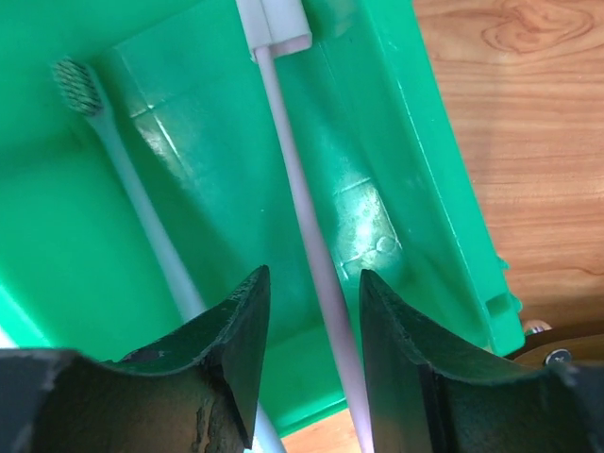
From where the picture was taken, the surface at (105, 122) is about 15.0 centimeters away.
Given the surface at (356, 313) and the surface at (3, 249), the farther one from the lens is the surface at (356, 313).
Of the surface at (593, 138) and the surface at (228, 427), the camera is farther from the surface at (593, 138).
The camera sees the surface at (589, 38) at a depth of 16.1 centimeters.
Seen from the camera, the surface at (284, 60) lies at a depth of 15.6 centimeters.
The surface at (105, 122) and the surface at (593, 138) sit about 20.2 centimeters from each other.
